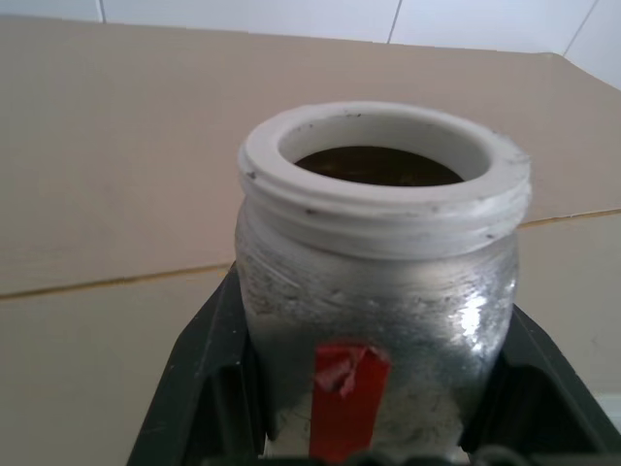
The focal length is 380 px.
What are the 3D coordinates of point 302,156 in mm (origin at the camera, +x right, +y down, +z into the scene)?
(-1, -14, 67)

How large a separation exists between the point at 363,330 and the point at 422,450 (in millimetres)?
28

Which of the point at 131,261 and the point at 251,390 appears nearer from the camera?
the point at 251,390

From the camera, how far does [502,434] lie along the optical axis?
0.206ft

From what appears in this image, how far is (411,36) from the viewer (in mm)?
606

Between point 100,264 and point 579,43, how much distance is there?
916 mm

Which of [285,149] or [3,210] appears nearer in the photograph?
[285,149]

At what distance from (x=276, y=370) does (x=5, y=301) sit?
17.4 cm

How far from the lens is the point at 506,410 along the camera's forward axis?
62 mm

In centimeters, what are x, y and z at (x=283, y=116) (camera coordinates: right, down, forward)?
(-0.5, -2.0, 6.5)

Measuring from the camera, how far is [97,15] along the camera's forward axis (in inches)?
17.58

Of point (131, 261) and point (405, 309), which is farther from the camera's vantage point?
point (131, 261)

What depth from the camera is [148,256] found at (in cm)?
20.6

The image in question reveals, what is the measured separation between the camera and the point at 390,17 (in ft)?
1.89

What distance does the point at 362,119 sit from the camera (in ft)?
0.22

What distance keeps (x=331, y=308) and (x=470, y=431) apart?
0.122ft

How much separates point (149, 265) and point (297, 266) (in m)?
0.17

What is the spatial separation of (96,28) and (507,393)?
52.0cm

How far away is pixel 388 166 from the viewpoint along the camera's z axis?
2.78 inches

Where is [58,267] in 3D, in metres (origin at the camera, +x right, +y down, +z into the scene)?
(-0.127, 0.017, 0.191)

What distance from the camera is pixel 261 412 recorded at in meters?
0.07
